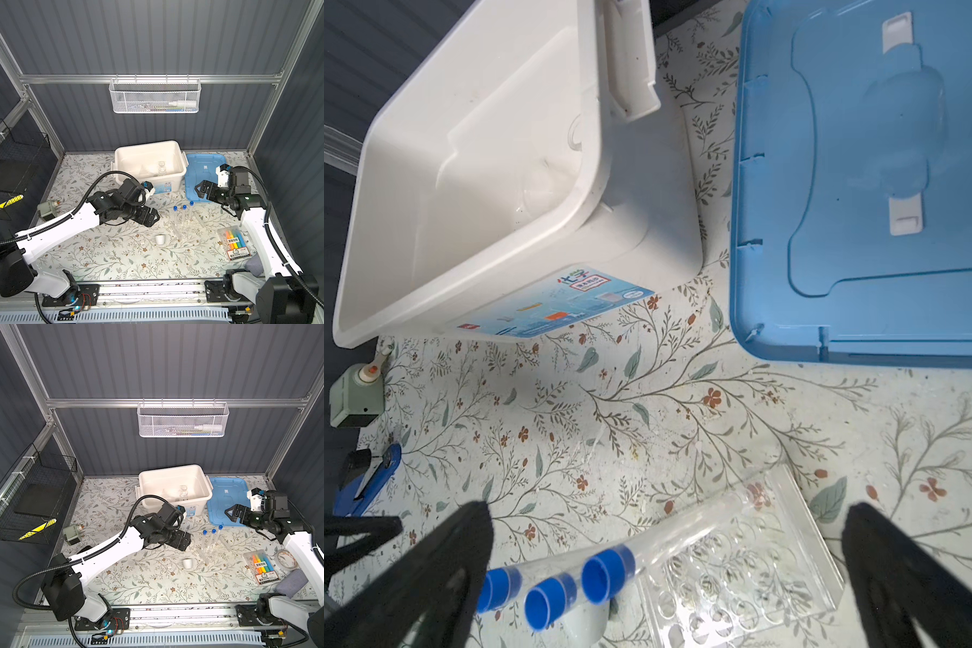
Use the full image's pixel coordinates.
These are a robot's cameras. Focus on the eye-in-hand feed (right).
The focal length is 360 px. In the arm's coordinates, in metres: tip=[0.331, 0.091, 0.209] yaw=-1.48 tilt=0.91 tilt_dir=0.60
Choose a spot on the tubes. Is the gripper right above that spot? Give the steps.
Tubes: at (550, 602)
Going straight down, the gripper lands at: (811, 464)
Offset right in the image ~ -0.080 m
Offset up in the image ~ -0.043 m
Image right, in the arm's axes = (cos(yaw), sin(yaw)) = (cos(-1.48), sin(-1.48)) = (0.091, -0.996)
Image up, in the arm's axes = (-sin(yaw), cos(yaw)) = (0.996, 0.091)
Move = offset right * image right + offset up * image up = -0.080 * (0.091, -0.996) + (-0.043) * (0.996, 0.091) = (-0.050, 0.076) m
New position = tip + move = (0.331, 0.091) + (-0.050, 0.076) = (0.281, 0.167) m
Length of the move = sqrt((-0.050)**2 + 0.076**2) = 0.091 m
Lined up (within 0.02 m)? 0.091 >= 0.02, so no
